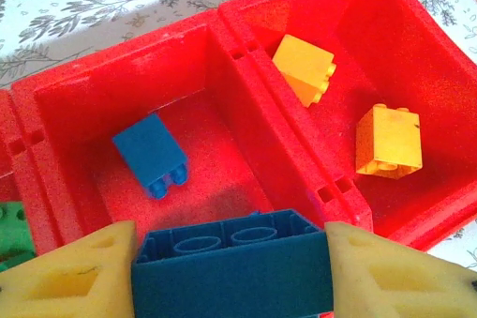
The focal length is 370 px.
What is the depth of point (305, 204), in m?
0.189
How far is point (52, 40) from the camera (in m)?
0.290
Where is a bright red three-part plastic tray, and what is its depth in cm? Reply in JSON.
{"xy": [248, 86], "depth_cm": 19.7}
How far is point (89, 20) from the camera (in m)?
0.301
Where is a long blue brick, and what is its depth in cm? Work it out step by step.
Location: (234, 255)
Edge pixels: (132, 287), (330, 265)
Size in pixels = sqrt((330 - 132)^2 + (287 - 265)^2) = 199 px
Real size: about 3.7 cm
Distance from the camera = focal length * real size / size in pixels = 370 * 3.7 / 199 = 6.9 cm
